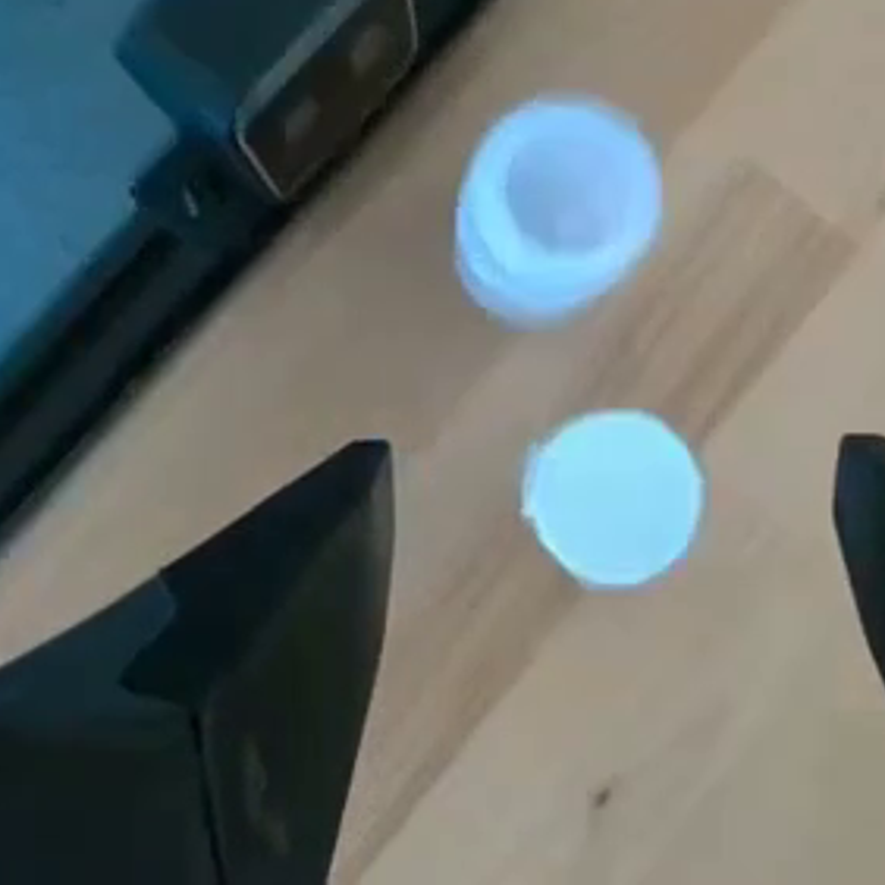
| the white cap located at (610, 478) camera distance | 156 mm |
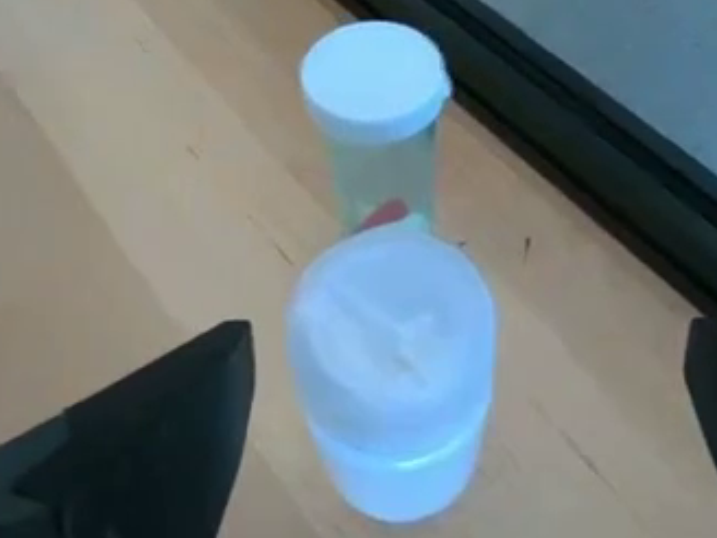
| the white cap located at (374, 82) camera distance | 129 mm |
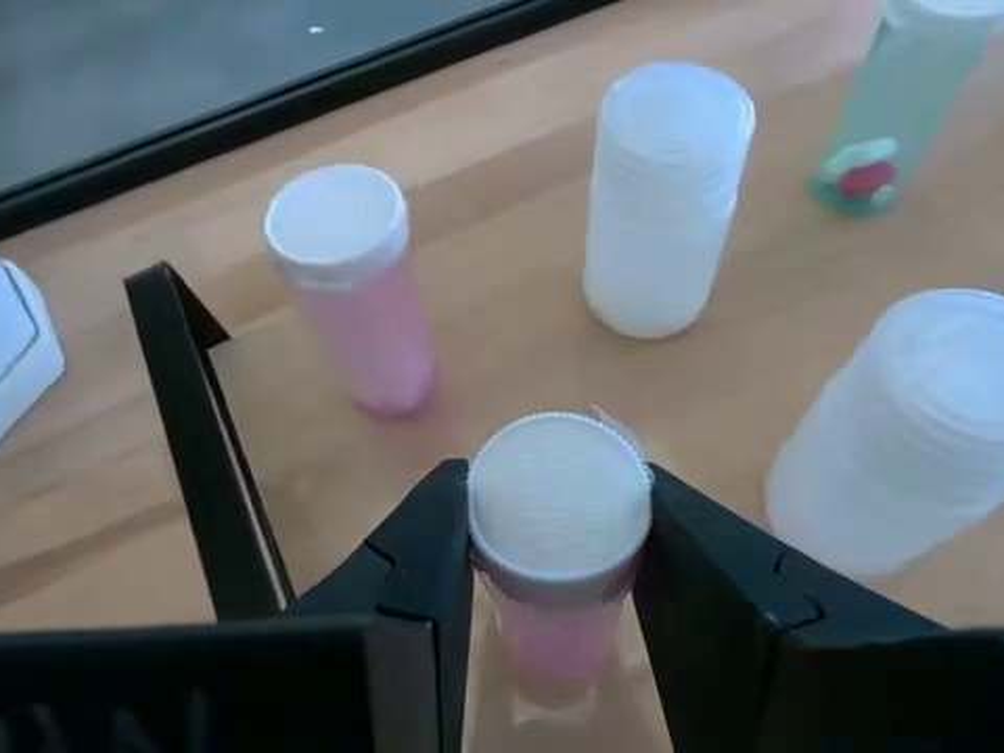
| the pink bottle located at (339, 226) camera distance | 125 mm |
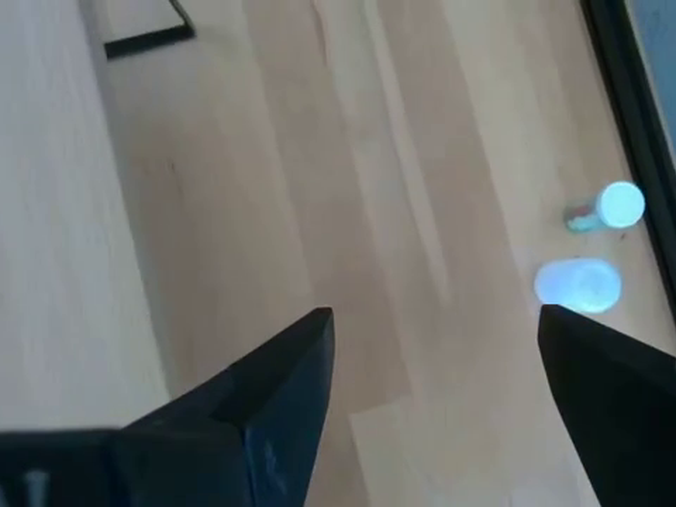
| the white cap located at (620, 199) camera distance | 265 mm |
